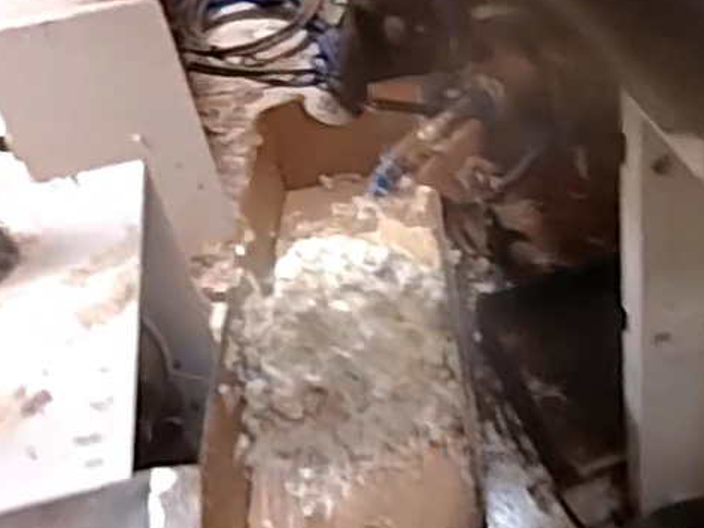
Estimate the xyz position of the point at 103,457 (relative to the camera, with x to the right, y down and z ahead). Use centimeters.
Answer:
(-7.6, 6.0, 31.5)

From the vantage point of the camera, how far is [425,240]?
2.061ft

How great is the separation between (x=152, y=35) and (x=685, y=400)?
0.43 meters

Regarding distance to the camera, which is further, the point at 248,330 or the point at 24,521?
the point at 248,330

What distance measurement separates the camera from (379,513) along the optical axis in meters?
0.47

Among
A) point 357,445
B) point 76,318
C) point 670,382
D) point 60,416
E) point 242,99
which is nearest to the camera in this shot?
point 60,416

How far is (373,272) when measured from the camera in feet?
1.74

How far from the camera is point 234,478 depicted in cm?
47.8

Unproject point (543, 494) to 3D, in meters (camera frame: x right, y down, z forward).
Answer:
(0.102, 0.122, 0.495)

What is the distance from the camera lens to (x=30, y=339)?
36.7 cm

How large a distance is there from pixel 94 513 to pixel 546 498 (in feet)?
0.90

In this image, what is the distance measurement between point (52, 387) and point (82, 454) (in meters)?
0.04

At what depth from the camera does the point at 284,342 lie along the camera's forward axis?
1.667ft

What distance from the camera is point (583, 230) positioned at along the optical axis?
65.1cm

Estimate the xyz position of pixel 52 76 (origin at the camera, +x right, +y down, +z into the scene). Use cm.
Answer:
(-19.2, -12.3, 64.4)

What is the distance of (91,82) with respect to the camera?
0.65 meters

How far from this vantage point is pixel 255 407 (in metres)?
0.51

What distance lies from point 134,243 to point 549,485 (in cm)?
24.8

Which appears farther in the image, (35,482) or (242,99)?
(242,99)

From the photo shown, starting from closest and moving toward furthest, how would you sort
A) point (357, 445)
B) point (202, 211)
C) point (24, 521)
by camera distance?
point (24, 521) < point (357, 445) < point (202, 211)

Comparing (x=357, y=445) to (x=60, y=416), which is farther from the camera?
(x=357, y=445)

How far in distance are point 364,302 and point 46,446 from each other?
0.726 feet

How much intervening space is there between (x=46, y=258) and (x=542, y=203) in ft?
1.26
